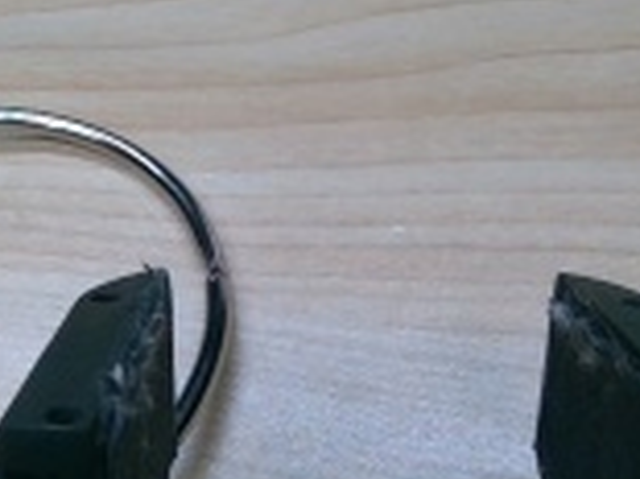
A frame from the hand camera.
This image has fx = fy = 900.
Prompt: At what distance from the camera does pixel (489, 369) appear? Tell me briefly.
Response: In this image, the depth of pixel (489, 369) is roughly 127 millimetres.

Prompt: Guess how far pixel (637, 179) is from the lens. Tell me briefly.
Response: Pixel (637, 179) appears at a camera distance of 145 millimetres.

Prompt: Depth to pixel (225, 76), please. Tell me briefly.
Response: Along the camera's viewing axis, pixel (225, 76) is 168 millimetres out.

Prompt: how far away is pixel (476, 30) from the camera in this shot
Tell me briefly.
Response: The range from the camera to pixel (476, 30) is 169 millimetres.

